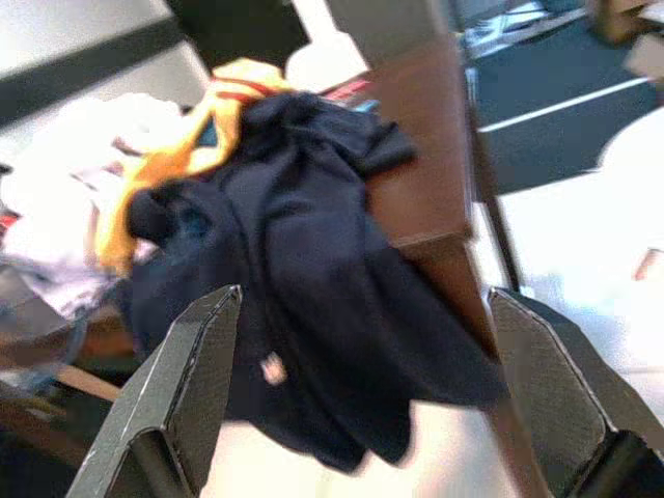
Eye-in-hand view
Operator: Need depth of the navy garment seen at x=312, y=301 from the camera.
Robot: 29.8 cm.
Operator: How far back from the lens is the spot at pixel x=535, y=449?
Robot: 8.7 cm.
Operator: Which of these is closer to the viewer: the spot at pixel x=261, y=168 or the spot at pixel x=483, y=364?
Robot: The spot at pixel x=483, y=364.
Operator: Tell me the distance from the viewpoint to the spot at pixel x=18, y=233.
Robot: 47.7 cm.
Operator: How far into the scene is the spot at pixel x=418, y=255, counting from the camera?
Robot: 29.0 cm.
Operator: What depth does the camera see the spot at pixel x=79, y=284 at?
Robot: 49.4 cm.
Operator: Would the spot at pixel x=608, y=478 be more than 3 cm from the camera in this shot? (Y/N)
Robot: Y.
